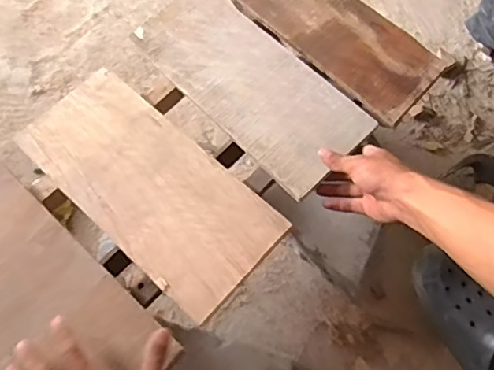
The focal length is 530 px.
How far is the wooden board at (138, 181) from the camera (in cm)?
64.8
